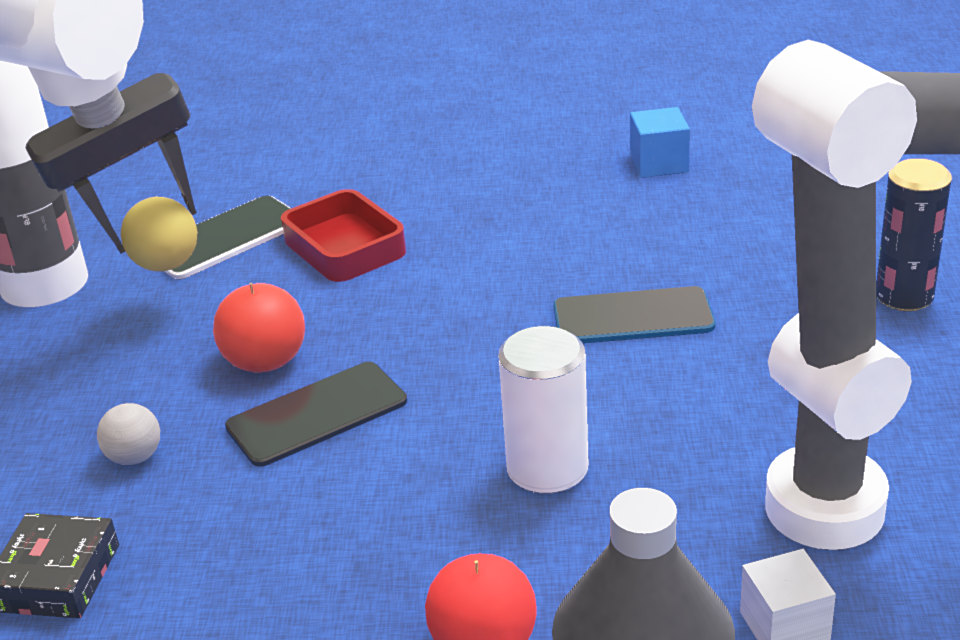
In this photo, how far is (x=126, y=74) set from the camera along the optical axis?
1.828 meters

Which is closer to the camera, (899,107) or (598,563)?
(598,563)

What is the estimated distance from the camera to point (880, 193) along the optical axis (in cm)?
144.7

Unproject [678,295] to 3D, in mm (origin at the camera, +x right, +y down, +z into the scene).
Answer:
(187, -23, 1302)

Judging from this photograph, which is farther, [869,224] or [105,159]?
[105,159]

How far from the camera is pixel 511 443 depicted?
1.083 meters

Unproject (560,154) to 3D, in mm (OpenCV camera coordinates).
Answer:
(91, -187, 1565)

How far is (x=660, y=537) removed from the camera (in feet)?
2.022

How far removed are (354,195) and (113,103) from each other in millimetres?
350

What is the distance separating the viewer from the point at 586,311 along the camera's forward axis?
50.80 inches

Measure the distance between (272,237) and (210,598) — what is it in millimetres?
514

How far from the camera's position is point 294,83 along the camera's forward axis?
1769 mm

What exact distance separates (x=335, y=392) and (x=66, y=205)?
14.23 inches

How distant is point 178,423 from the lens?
1206mm

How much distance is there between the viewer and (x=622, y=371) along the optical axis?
4.018 feet

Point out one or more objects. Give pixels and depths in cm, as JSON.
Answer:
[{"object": "phone", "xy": [314, 413], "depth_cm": 119.1}]

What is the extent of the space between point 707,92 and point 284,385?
705mm

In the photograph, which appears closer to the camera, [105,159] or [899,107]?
[899,107]
